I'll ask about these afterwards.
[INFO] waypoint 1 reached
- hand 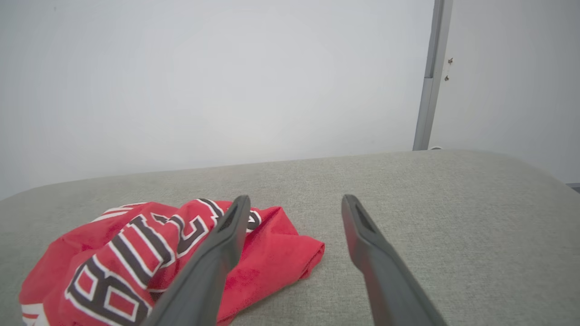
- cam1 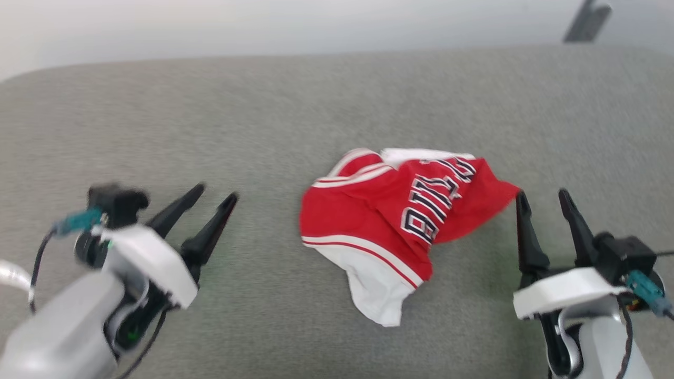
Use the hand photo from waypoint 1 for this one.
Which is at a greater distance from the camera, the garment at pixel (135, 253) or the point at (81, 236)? The point at (81, 236).
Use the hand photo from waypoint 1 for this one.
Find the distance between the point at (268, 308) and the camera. 7.2 inches.
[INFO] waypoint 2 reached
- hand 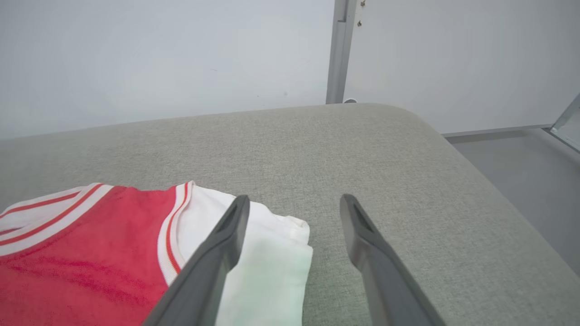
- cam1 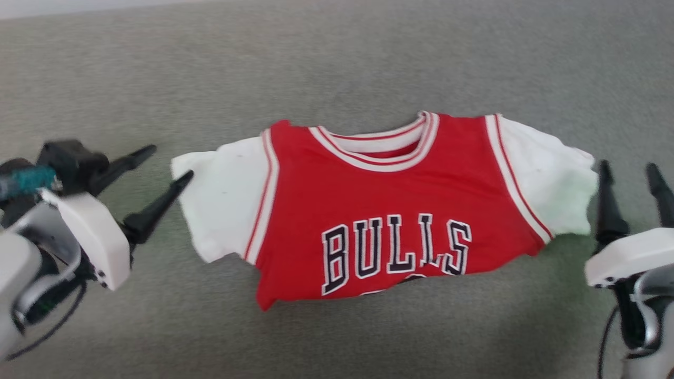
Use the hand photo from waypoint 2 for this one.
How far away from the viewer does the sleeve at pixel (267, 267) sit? 6.2 inches.
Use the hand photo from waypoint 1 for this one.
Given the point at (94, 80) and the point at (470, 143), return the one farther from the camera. The point at (470, 143).
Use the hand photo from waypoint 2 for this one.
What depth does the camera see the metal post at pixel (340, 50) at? 20.9 inches.
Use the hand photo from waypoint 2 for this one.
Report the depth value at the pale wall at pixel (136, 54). 16.5 inches.
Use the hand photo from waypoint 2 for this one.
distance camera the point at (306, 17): 17.6 inches.
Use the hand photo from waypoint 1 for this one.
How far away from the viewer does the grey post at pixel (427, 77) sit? 20.7 inches.
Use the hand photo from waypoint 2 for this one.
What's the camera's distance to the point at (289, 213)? 8.4 inches.
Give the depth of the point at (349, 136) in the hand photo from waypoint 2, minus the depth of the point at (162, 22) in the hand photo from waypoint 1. -5.5 inches.
